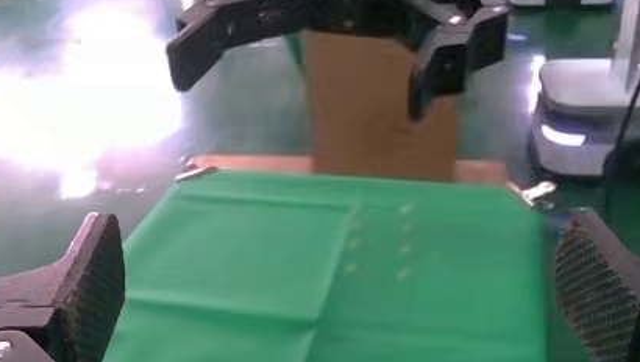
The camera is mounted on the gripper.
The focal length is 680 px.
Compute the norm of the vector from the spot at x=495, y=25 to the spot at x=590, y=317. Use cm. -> 14.7 cm
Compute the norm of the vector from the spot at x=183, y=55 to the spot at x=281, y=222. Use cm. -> 65.5 cm
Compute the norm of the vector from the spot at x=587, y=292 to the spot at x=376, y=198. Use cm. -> 83.9 cm
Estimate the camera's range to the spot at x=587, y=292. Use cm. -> 14.0 cm
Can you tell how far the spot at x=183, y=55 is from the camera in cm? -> 27.2 cm
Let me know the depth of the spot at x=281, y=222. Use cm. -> 91.8 cm
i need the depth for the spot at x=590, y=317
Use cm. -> 13.9 cm
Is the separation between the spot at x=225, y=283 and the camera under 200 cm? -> yes
